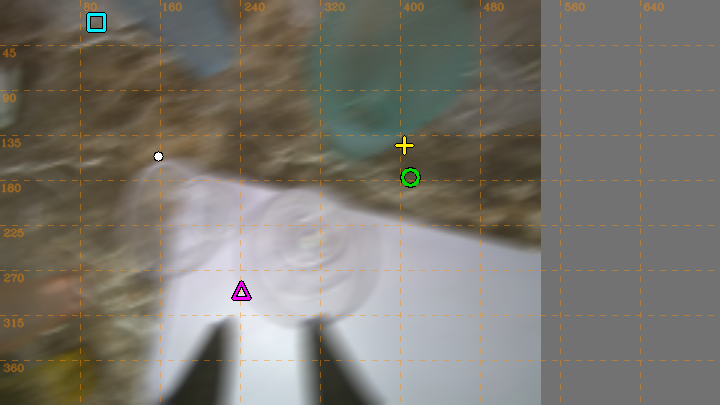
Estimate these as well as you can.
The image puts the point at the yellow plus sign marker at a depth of 22 centimetres.
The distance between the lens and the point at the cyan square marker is 32 centimetres.
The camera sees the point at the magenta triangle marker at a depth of 25 centimetres.
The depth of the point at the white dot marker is 29 centimetres.
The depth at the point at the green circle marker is 22 centimetres.
